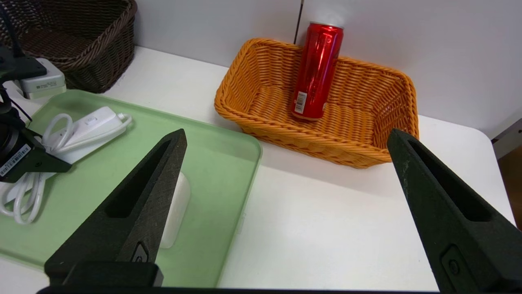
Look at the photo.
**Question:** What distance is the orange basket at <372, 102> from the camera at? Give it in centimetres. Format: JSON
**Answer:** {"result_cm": 48.7}

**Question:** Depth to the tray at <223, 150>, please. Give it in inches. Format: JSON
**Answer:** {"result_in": 17.2}

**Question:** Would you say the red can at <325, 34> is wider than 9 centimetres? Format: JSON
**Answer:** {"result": false}

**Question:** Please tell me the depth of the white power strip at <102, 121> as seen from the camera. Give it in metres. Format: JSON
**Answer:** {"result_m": 0.410}

